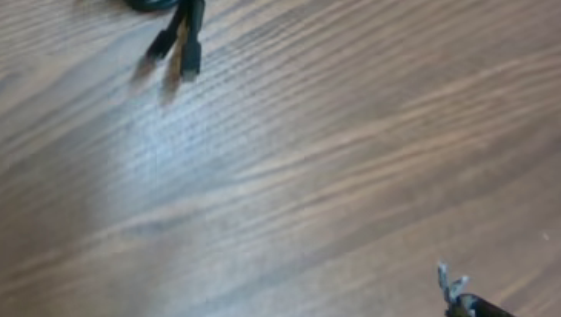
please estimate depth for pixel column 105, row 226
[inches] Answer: Roughly 12.7 inches
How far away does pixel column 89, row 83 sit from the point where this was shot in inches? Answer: Roughly 12.6 inches
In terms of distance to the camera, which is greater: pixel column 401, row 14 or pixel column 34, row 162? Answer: Pixel column 401, row 14
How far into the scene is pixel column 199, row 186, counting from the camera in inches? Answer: Roughly 13.5 inches
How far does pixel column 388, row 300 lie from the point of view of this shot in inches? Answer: Roughly 15.2 inches
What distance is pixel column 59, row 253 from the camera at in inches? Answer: Roughly 12.3 inches
